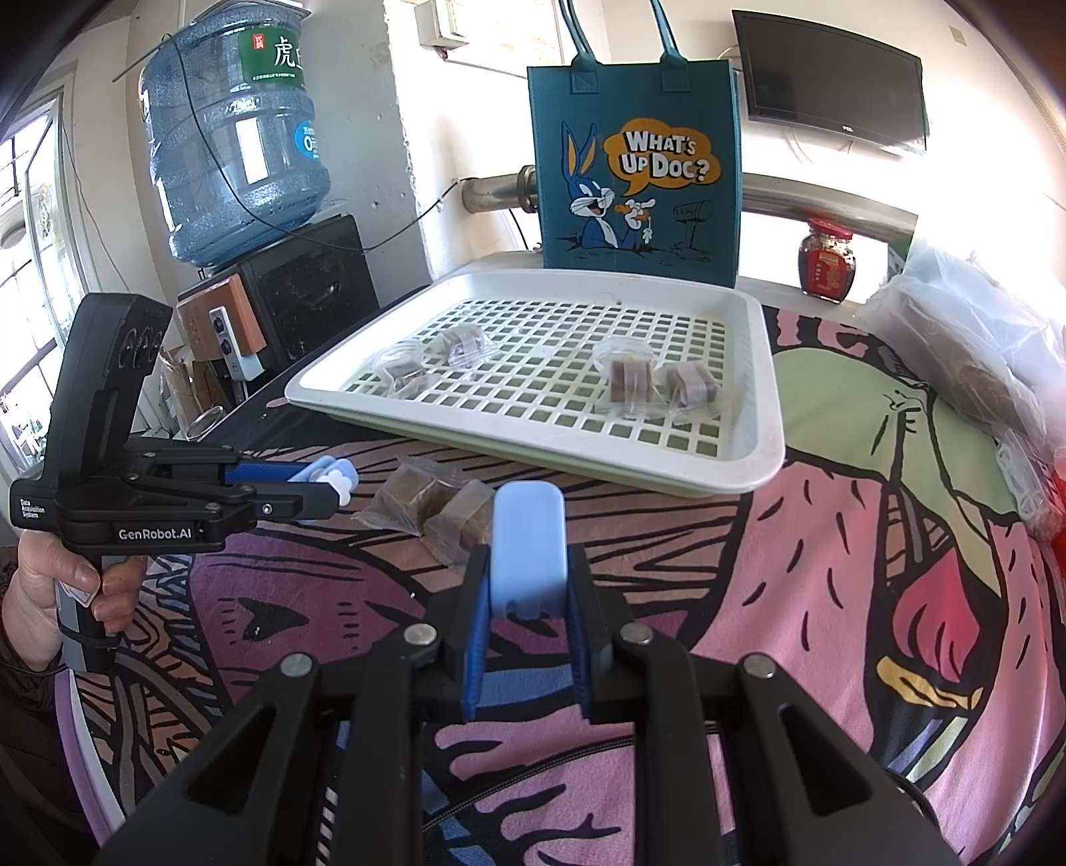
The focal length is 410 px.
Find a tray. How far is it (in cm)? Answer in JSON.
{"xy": [527, 404], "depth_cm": 24.5}
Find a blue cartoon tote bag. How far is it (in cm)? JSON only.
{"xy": [638, 145], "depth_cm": 37.6}
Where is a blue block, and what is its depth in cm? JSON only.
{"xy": [527, 572], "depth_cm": 10.3}
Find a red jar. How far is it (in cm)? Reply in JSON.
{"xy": [827, 260], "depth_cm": 36.3}
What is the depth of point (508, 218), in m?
0.696
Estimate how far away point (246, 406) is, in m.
0.324
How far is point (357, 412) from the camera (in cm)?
21.9
